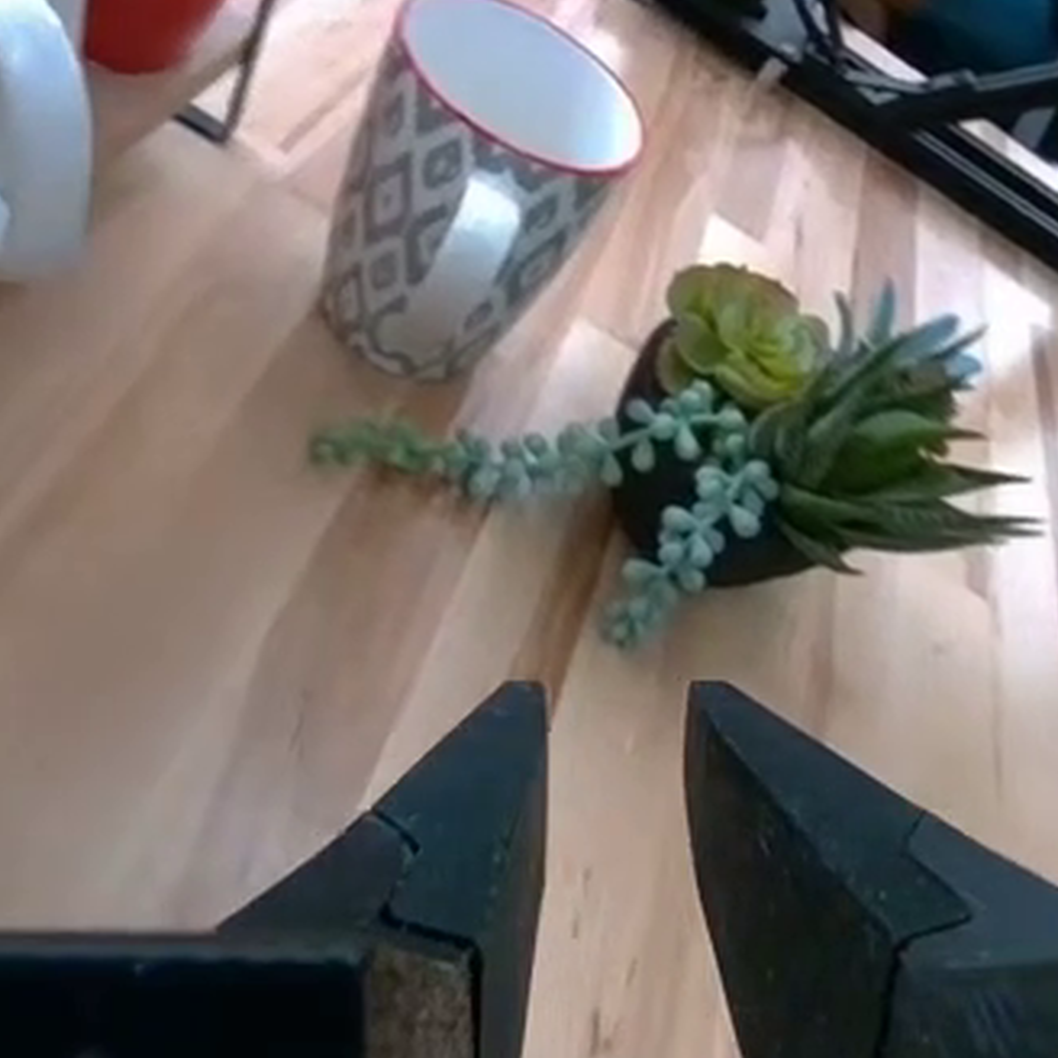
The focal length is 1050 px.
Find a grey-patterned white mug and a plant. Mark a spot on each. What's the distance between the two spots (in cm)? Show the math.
Grey-patterned white mug: pixel (420, 266), depth ≈ 31.6 cm
Plant: pixel (743, 340), depth ≈ 34.4 cm
Gap across the image ≈ 10.5 cm
Depth gap = 34.4 - 31.6 = 2.8 cm
Straight-line distance = √(gap across the image² + depth gap²) = √(10.5² + 2.8²) = 10.9 cm
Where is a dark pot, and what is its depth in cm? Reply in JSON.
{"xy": [759, 559], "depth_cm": 33.6}
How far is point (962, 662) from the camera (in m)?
0.43
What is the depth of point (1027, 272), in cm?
71.1
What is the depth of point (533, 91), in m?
0.35
